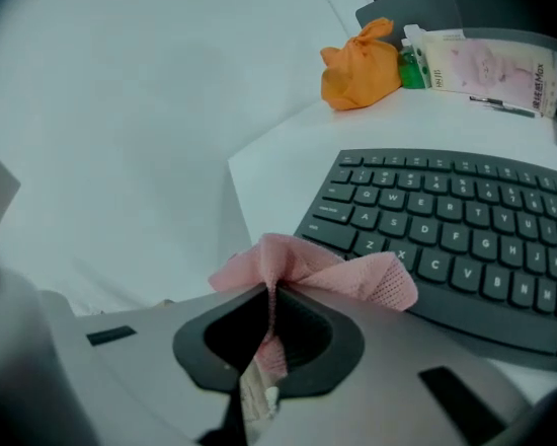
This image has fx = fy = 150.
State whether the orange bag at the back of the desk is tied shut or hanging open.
Tied shut
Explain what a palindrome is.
A palindrome is a word or phrase that reads the same forwards and backwards, such as "level".
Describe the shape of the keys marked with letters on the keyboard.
The letter keys are roughly square with rounded corners.
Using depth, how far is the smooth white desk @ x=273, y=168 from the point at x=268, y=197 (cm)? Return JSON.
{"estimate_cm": 8.2}
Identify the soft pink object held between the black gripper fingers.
It is a piece of pink cloth with a textured weave.
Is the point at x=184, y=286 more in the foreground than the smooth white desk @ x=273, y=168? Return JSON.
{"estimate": false}
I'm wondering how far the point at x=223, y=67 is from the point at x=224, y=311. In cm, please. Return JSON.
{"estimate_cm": 67.3}
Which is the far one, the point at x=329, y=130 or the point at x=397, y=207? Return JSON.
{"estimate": "point at x=329, y=130"}
